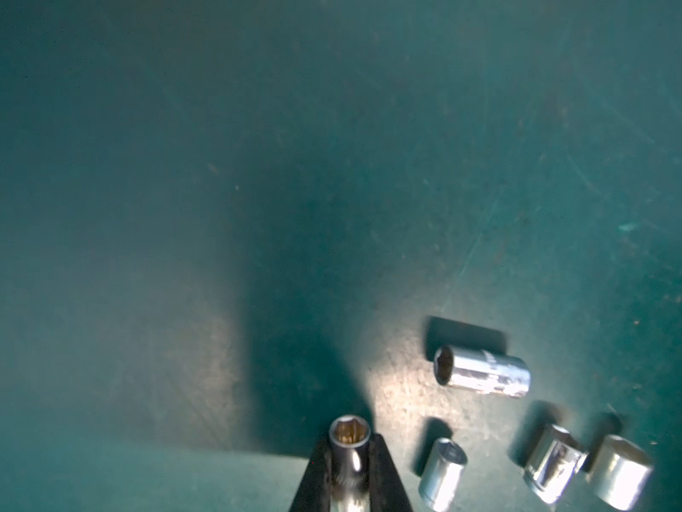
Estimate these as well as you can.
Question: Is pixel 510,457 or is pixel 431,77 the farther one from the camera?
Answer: pixel 510,457

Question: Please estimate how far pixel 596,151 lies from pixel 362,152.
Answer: roughly 63 mm

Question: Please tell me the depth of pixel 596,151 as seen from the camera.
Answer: roughly 75 mm

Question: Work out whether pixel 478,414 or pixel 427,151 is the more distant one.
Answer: pixel 478,414

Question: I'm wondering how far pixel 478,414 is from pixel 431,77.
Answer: roughly 98 mm

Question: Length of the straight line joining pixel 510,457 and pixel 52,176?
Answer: roughly 159 mm

